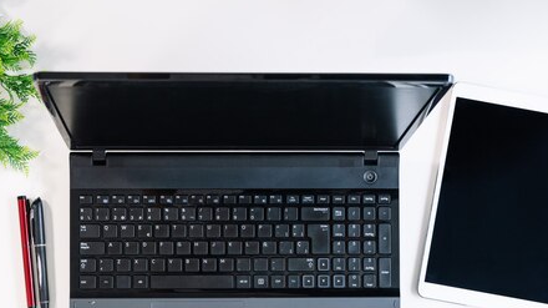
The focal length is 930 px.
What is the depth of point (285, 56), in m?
1.068
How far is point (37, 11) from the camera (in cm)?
105.7
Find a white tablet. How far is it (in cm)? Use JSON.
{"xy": [506, 201], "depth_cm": 105.5}
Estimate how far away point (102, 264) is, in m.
1.036
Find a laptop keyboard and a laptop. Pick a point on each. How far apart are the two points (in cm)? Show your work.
Laptop keyboard: at (237, 242), depth ≈ 103.9 cm
Laptop: at (237, 218), depth ≈ 103.9 cm
Offset in the image plane ≈ 2.6 cm
Depth offset = 103.9 - 103.9 = 0.0 cm
Distance = √(offset in the image plane² + depth offset²) = √(2.6² + 0.0²) = 2.6 cm
